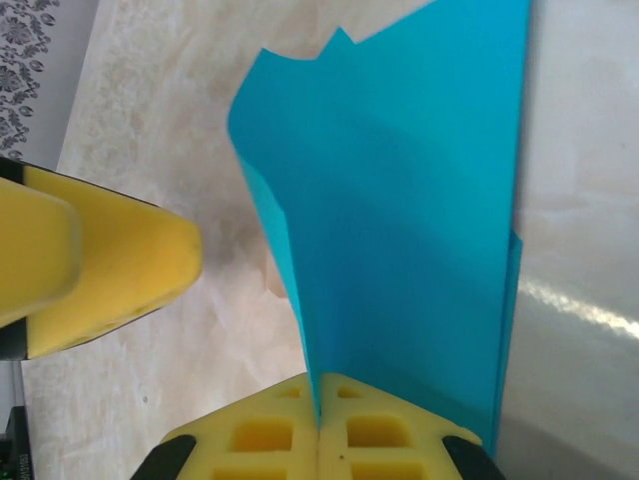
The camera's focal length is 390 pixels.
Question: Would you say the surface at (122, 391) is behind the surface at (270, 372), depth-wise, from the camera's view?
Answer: yes

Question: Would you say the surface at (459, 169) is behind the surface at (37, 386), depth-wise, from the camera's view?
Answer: no

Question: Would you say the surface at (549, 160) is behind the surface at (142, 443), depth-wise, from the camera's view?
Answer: no

